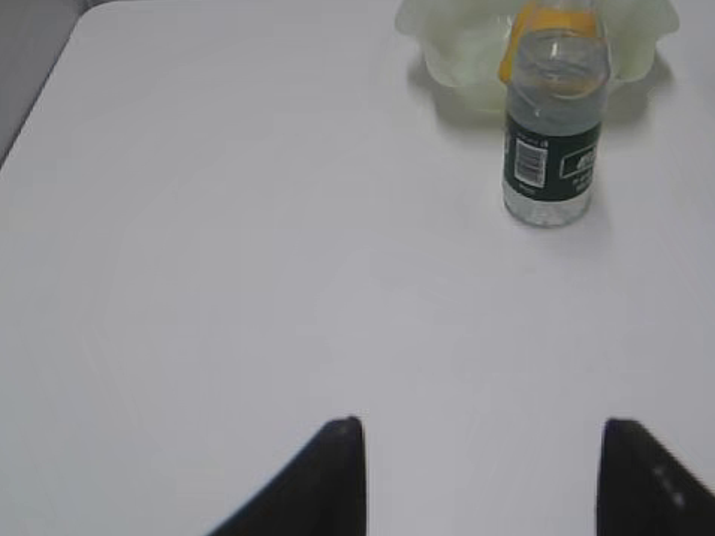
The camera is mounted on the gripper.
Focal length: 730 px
Input: Is my end effector aligned on the bottle @ x=555, y=68 inside 1.6 in? Answer yes or no.
Output: no
